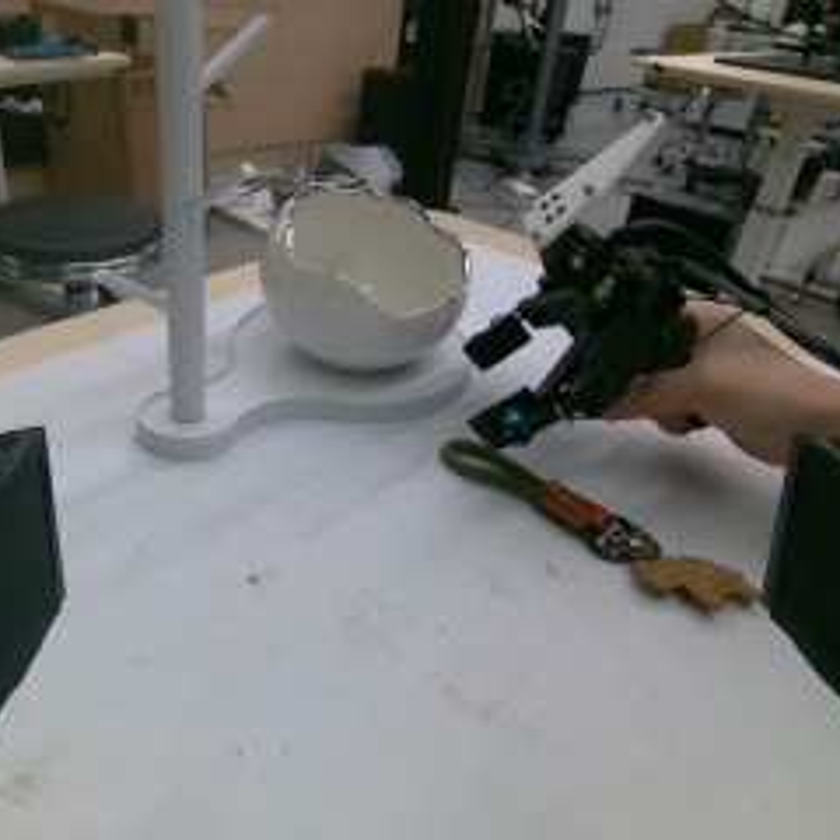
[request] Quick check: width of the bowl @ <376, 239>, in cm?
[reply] approx. 12.7 centimeters
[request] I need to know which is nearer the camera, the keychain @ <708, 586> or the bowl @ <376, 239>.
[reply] the keychain
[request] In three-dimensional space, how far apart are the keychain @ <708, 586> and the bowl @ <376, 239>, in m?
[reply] approx. 0.307 meters
